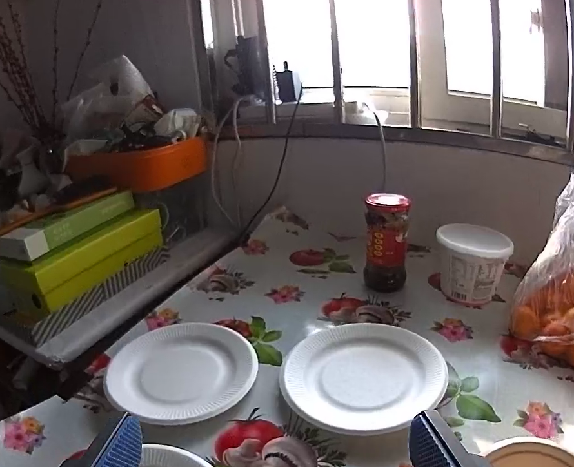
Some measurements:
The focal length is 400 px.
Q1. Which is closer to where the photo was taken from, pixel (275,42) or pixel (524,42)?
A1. Pixel (524,42) sits closer.

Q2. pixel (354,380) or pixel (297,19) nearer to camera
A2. Pixel (354,380) sits closer.

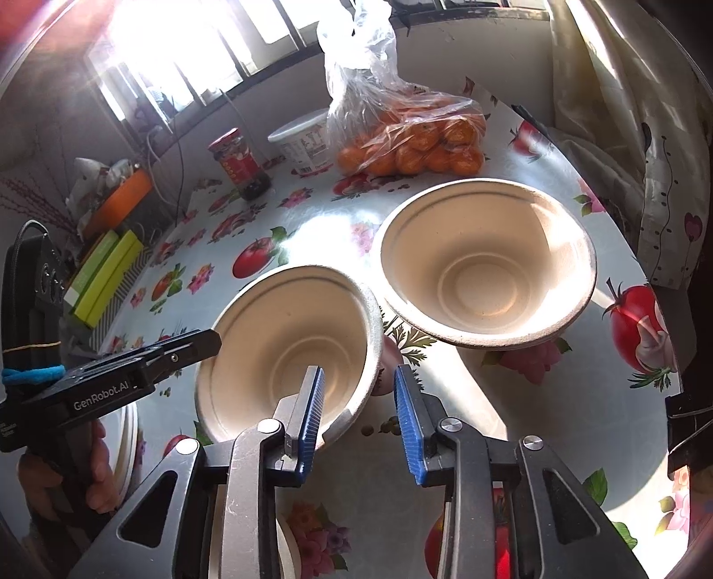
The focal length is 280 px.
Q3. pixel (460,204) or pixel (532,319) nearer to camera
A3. Pixel (532,319) sits closer.

